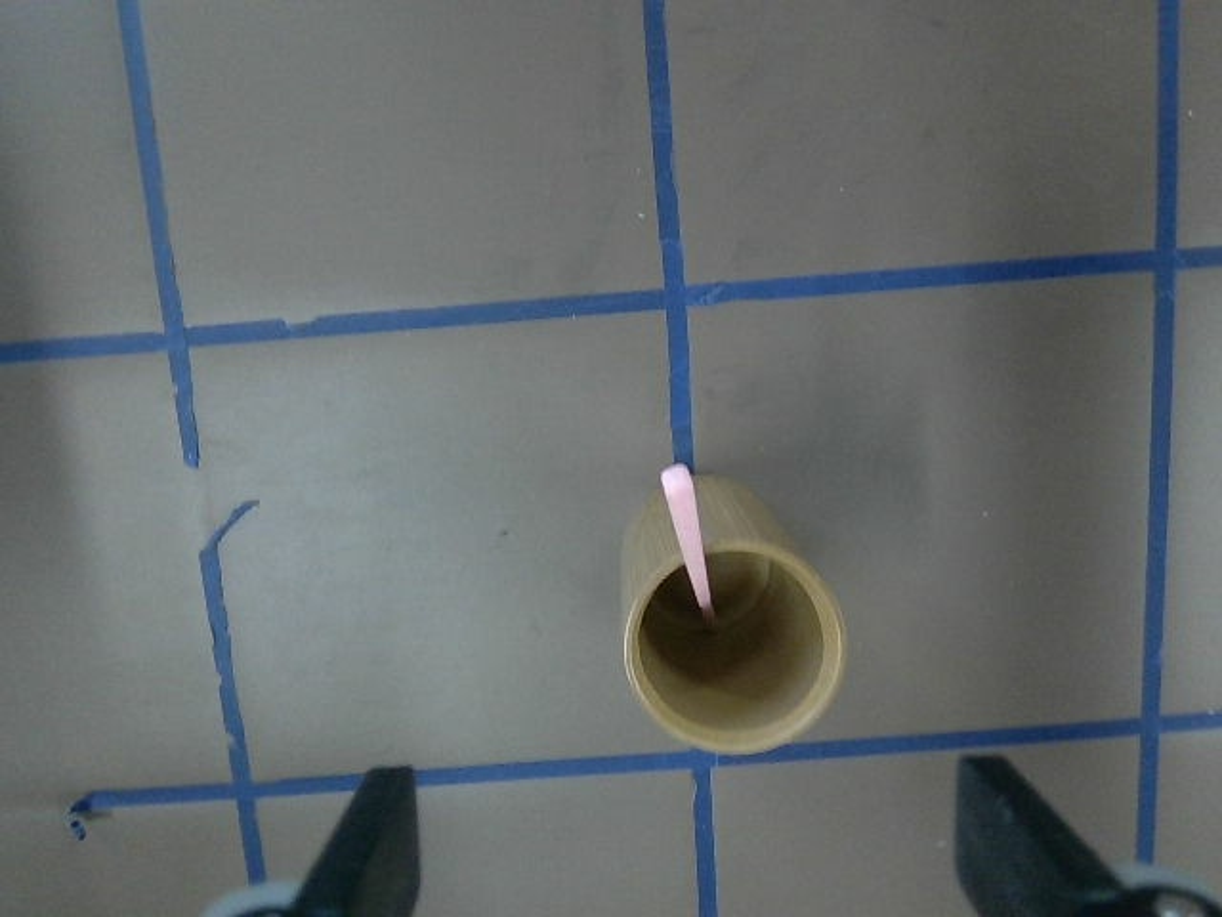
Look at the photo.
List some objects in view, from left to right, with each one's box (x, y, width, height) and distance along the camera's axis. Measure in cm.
- beige cup: [621, 476, 223, 277], 37.6 cm
- pink stick: [661, 464, 53, 161], 41.2 cm

